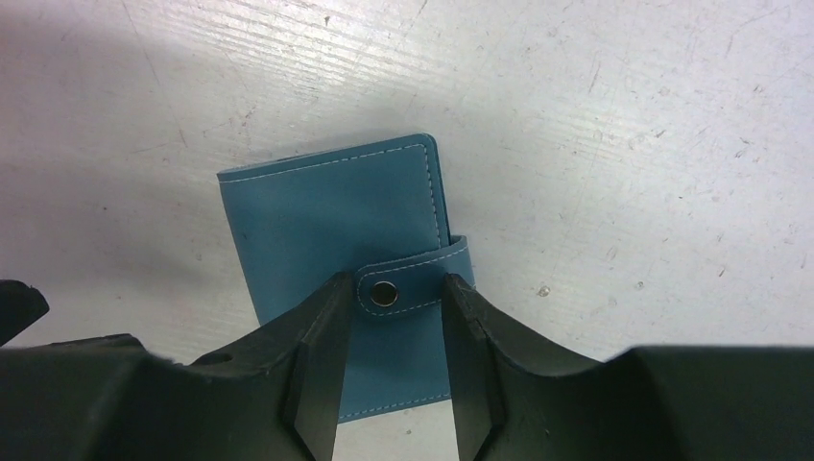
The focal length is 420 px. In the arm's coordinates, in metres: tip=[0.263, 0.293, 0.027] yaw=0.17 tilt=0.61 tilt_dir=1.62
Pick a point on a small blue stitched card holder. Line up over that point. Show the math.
Small blue stitched card holder: at (340, 210)
Spot straight below the gripper: (395, 280)
Gap right in the image ≈ -0.019 m
Gap up in the image ≈ 0.026 m
Image right, in the arm's axes = (cos(yaw), sin(yaw)) = (cos(0.17), sin(0.17)) = (0.986, 0.169)
Image up, in the arm's axes = (-sin(yaw), cos(yaw)) = (-0.169, 0.986)
Move = gap right · image right + gap up · image up = -0.019 · (0.986, 0.169) + 0.026 · (-0.169, 0.986) = (-0.023, 0.022) m
New position = tip + move = (0.263, 0.293) + (-0.023, 0.022) = (0.240, 0.315) m
Distance to move = √((-0.023)² + 0.022²) = 0.032 m
Lined up to begin with (within 0.02 m)? 0.032 ≥ 0.02, so no
